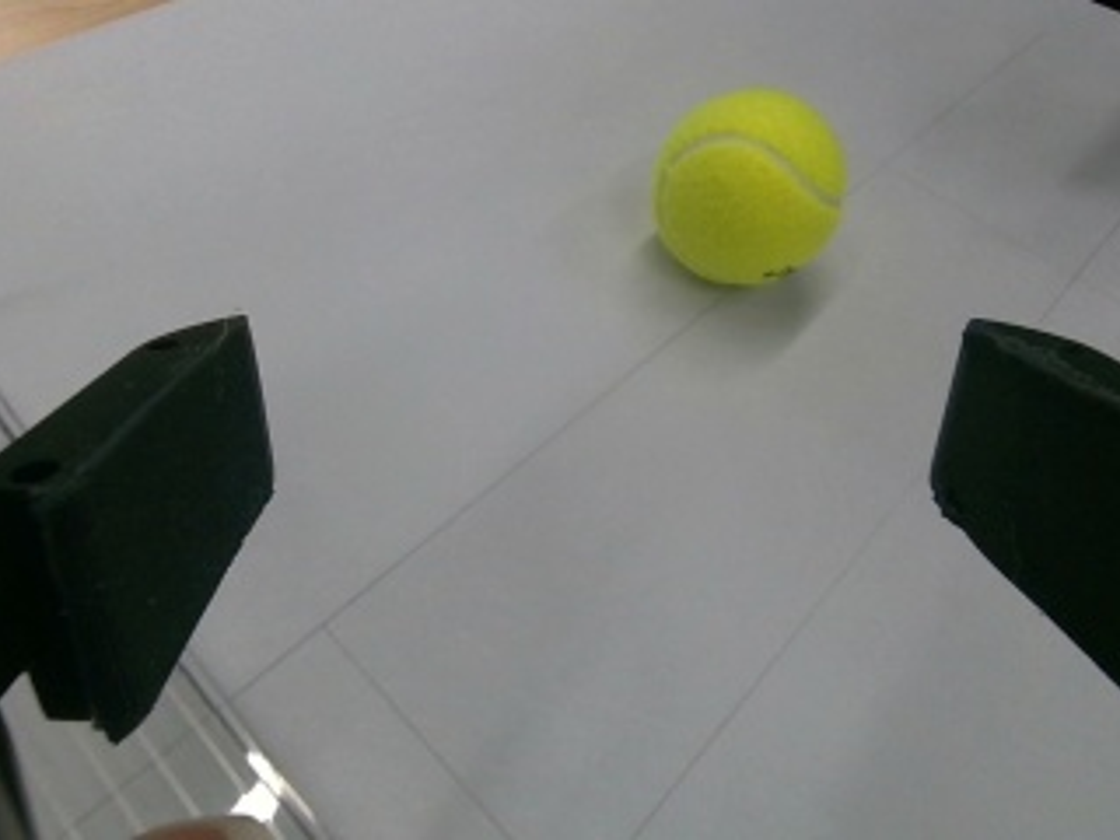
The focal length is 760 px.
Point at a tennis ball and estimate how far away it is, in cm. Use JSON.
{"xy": [750, 166], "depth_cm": 23.9}
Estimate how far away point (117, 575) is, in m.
0.07
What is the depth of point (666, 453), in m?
0.24
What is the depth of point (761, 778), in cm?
18.4
